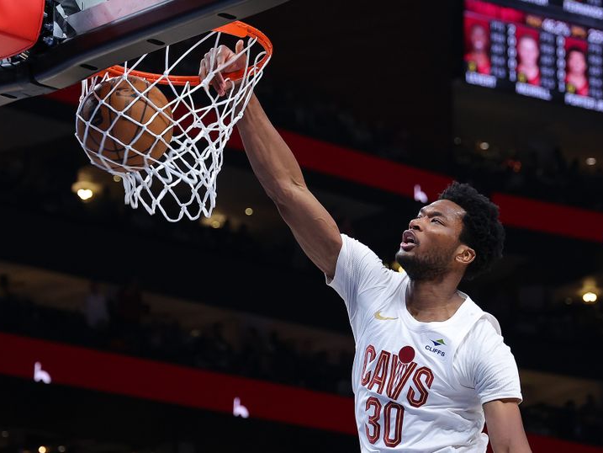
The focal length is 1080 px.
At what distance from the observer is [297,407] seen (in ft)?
45.6

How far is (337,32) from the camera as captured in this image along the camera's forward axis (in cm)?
1851

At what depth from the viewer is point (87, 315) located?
13388 millimetres

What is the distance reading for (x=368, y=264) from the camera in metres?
3.73

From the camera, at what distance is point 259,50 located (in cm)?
478

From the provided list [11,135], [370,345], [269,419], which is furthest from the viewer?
[11,135]

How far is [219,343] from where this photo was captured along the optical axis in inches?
558

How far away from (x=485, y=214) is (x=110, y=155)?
1.32 meters

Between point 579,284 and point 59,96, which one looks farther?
point 579,284

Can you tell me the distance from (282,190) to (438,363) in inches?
30.8

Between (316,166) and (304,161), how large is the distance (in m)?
0.26

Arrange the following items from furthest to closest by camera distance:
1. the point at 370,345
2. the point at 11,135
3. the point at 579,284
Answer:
the point at 579,284
the point at 11,135
the point at 370,345

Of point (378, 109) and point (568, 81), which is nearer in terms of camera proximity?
point (568, 81)

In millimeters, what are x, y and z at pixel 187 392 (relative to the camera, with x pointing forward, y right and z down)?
(13344, -1398, 2046)

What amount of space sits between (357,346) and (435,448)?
0.47 m

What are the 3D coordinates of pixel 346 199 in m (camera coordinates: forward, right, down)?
(18.15, 0.75, -0.46)

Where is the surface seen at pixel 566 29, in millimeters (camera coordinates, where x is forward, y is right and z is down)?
(16053, 3940, -2933)

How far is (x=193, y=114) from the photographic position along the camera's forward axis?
149 inches

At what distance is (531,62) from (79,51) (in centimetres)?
1321

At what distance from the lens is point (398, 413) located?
3434 mm

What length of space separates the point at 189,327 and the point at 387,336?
49.8 ft

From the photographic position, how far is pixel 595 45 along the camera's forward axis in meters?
16.1

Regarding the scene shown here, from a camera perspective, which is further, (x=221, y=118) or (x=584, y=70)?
(x=584, y=70)
